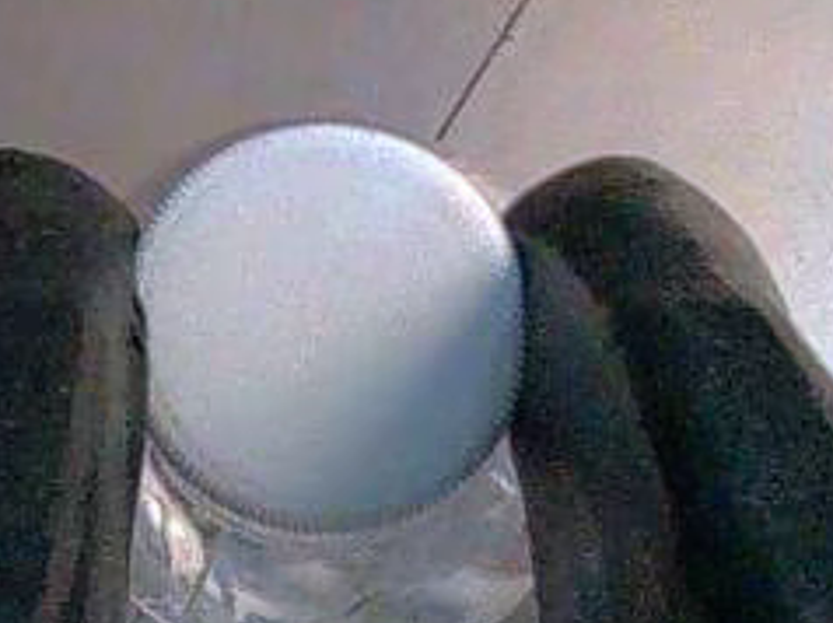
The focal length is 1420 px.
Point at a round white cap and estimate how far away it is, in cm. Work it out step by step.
Location: (330, 330)
Edge pixels: (330, 124), (330, 530)
Span in the image = 530 - 124 = 406 px
Actual span ≈ 2.8 cm
Distance from the camera = focal length · actual span / span in the image = 1420 · 2.8 / 406 = 9.8 cm
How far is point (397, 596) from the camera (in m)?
0.113
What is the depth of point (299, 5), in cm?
64.0
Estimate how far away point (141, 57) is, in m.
0.648
